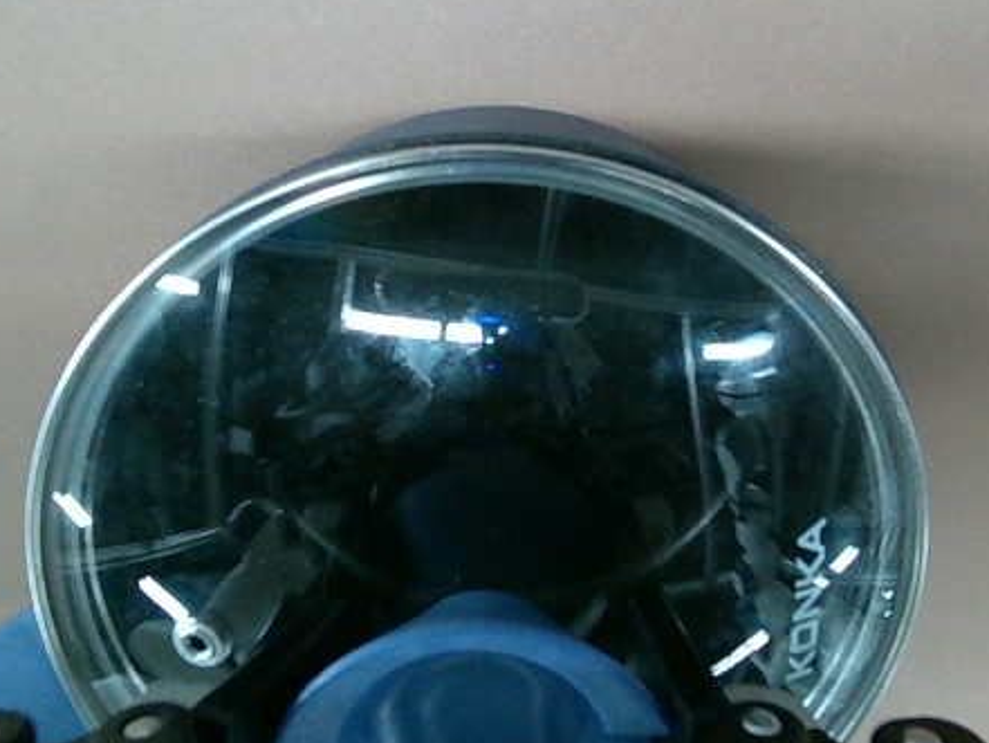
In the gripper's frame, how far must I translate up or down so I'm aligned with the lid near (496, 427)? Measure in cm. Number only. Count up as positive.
3.3
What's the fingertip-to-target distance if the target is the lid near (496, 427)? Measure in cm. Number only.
4.3
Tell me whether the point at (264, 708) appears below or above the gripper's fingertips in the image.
below
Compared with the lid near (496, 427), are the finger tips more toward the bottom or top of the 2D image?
bottom
